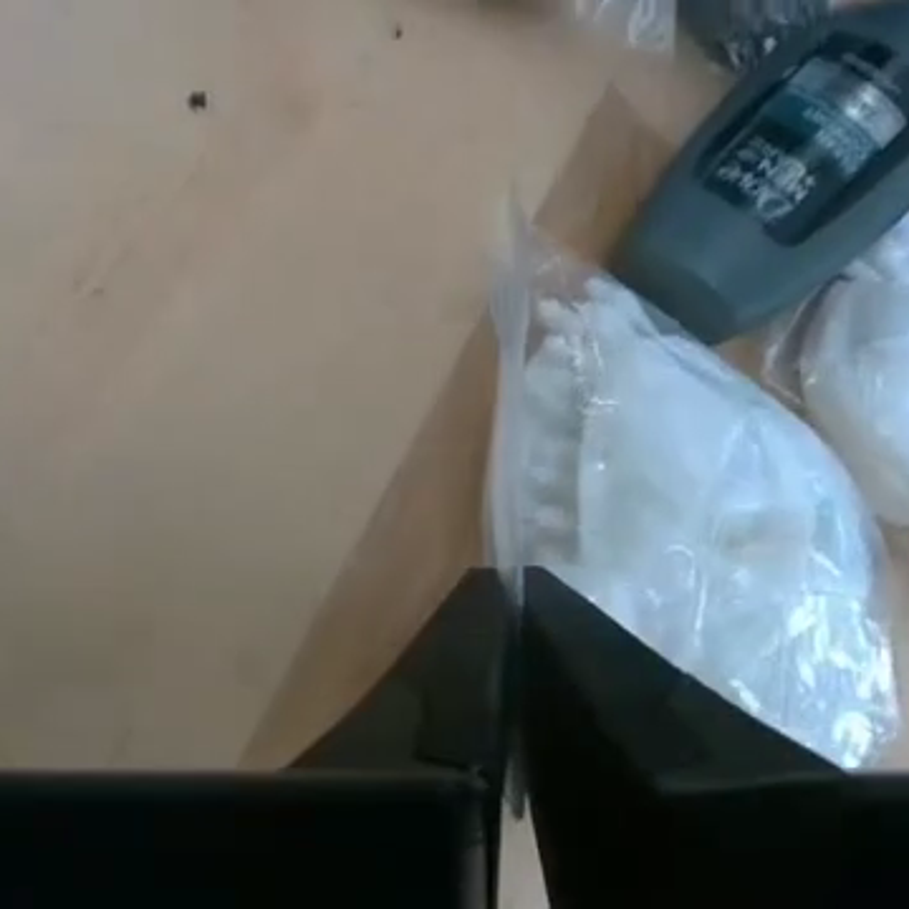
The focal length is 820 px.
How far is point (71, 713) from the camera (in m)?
0.100
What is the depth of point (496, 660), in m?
0.077
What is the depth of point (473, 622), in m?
0.086
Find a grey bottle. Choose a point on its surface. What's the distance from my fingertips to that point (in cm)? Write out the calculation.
Where the fingertips would meet: at (518, 606), depth ≈ 11.0 cm
Grey bottle: at (799, 155), depth ≈ 15.6 cm
Ahead = object depth - fingertip depth = 15.6 - 11.0 = 4.6 cm
Right of the fingertips ≈ 5.8 cm
Down from the fingertips ≈ -7.8 cm
Distance = sqrt(ahead^2 + right^2 + down^2) = sqrt(4.6^2 + 5.8^2 + (-7.8)^2) = 10.8 cm
